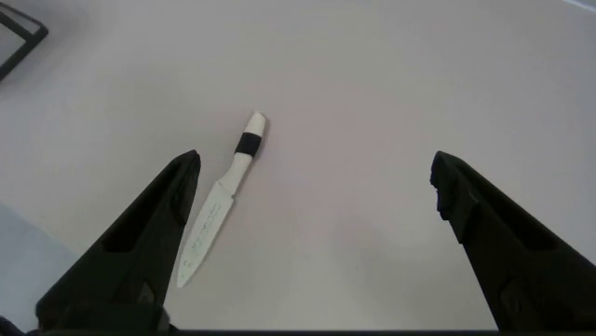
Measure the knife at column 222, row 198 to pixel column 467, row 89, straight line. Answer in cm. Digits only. 31.1
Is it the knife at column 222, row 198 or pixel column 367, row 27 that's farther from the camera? pixel column 367, row 27
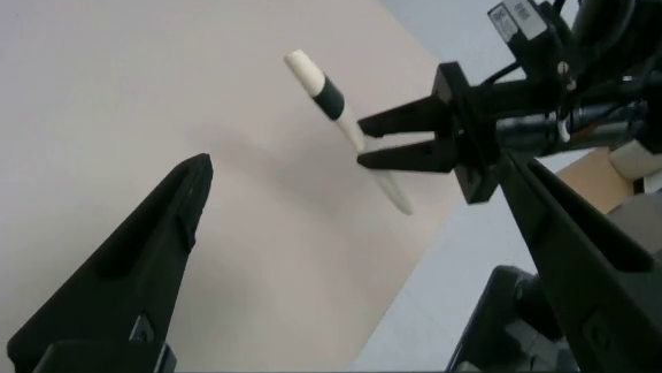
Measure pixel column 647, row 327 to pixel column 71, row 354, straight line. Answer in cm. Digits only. 10.3
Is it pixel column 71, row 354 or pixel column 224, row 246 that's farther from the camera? pixel column 224, row 246
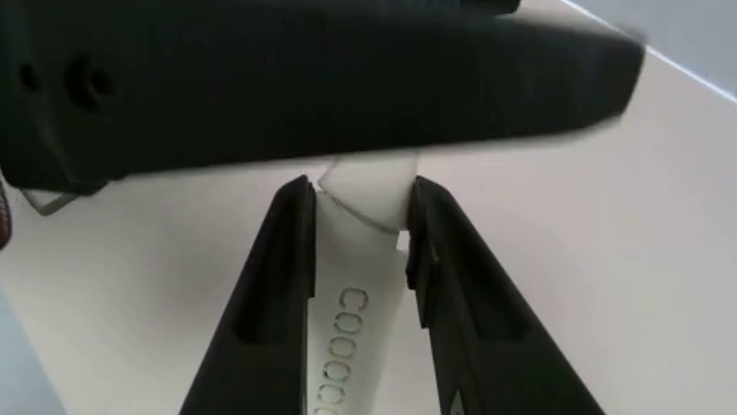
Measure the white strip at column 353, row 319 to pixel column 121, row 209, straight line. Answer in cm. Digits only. 30.3
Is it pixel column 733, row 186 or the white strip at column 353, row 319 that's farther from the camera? pixel column 733, row 186
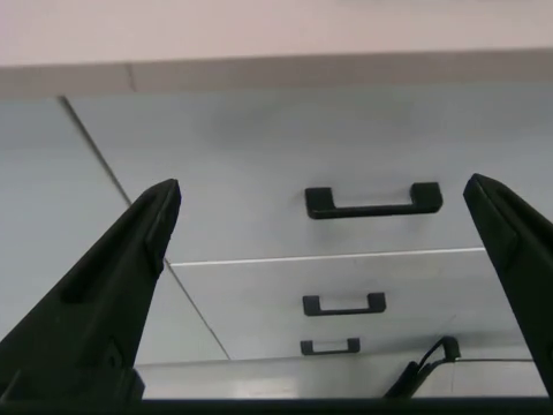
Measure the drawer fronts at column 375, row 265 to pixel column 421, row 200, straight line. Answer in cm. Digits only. 13.5
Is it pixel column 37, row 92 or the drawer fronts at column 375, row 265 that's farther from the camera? drawer fronts at column 375, row 265
